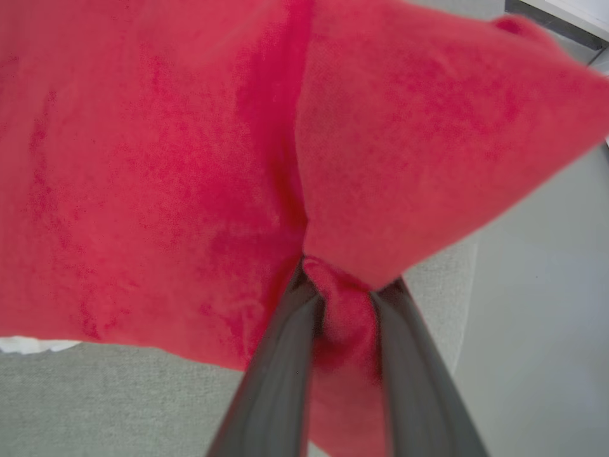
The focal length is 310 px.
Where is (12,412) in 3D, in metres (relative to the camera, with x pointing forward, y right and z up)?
(0.160, -0.143, -0.090)

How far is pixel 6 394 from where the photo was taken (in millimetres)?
157

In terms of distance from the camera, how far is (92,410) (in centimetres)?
16.8

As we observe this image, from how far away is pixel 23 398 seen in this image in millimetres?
160

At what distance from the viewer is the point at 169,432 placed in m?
0.179

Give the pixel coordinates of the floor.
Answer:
(544, 305)

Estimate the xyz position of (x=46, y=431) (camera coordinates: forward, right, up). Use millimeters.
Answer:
(165, -131, -103)

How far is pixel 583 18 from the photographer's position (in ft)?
1.805

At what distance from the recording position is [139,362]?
16.7cm

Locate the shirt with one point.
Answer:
(127, 158)

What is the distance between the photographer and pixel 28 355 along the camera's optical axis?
0.511ft

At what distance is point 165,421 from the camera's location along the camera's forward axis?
0.581 feet
